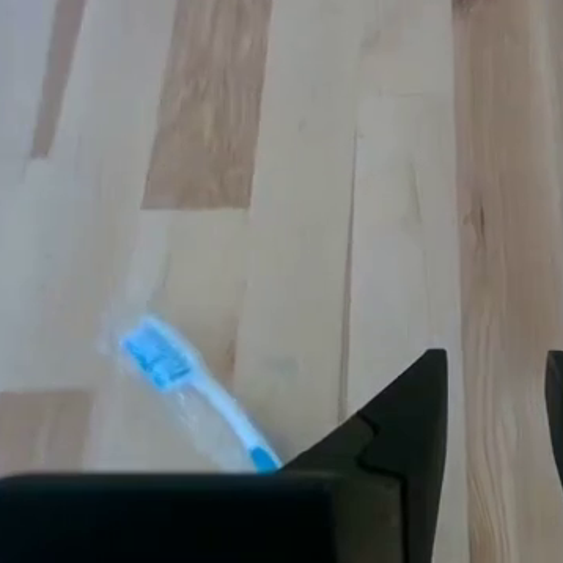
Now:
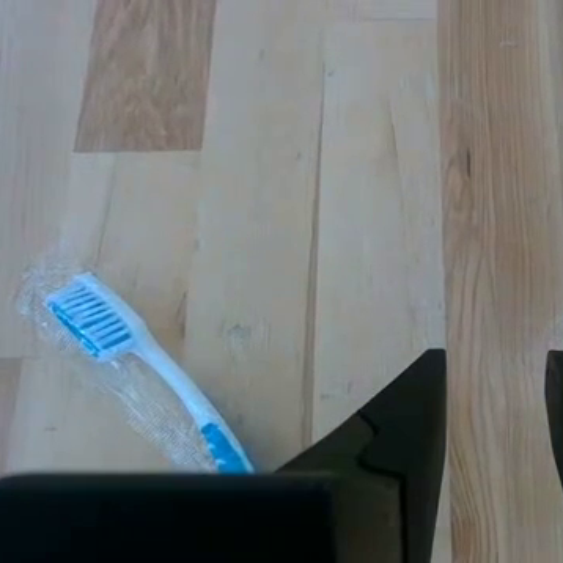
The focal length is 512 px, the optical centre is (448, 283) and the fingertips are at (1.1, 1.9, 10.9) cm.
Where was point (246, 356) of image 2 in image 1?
[286, 387]
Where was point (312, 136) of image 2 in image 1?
[346, 195]
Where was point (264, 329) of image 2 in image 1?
[304, 365]
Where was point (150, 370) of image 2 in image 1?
[206, 399]
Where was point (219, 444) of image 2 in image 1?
[265, 463]
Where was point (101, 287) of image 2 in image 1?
[166, 327]
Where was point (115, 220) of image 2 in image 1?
[176, 269]
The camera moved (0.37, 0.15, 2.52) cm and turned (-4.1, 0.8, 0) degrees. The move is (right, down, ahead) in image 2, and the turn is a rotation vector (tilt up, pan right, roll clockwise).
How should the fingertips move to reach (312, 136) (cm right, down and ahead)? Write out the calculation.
In image 1: (346, 195)
Lens distortion: small
With the camera's turn undone = (346, 195) rotated by (4.1, -0.8, 0) degrees = (337, 156)
Shift in x = 337 - 312 = 25 px
Pixels from centre = 337 - 448 = -111 px
Depth = (focal length * move right - pixels from centre * move ahead) / shift = (512 * 0.37 - (-111) * 2.52) / 25 = (189.44 - (-279.72)) / 25 = 469.16 / 25 = 18.8 cm
Right of the camera = (x - centre x) * depth / focal length = (312 - 448) * 18.8 / 512 = -5.0 cm
Down from the camera = (y - centre y) * depth / focal length = (136 - 283) * 18.8 / 512 = -5.4 cm
Offset = (right, down, depth) - fingertips = (-5.0, -5.4, 18.8) - (1.1, 1.9, 10.9) = (-6.1, -7.3, 7.9) cm
Between the fingers? no
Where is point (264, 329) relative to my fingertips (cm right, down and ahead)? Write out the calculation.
In image 1: (304, 365)
Lens distortion: small
With the camera's turn undone = (304, 365) rotated by (4.1, -0.8, 0) degrees = (298, 328)
Shift in x = 298 - 264 = 34 px
Pixels from centre = 298 - 448 = -150 px
Depth = (focal length * move right - pixels from centre * move ahead) / shift = (512 * 0.37 - (-150) * 2.52) / 34 = (189.44 - (-378)) / 34 = 567.44 / 34 = 16.7 cm
Right of the camera = (x - centre x) * depth / focal length = (264 - 448) * 16.7 / 512 = -6.0 cm
Down from the camera = (y - centre y) * depth / focal length = (329 - 283) * 16.7 / 512 = 1.5 cm
Offset = (right, down, depth) - fingertips = (-6.0, 1.5, 16.7) - (1.1, 1.9, 10.9) = (-7.1, -0.4, 5.8) cm
Between the fingers? no
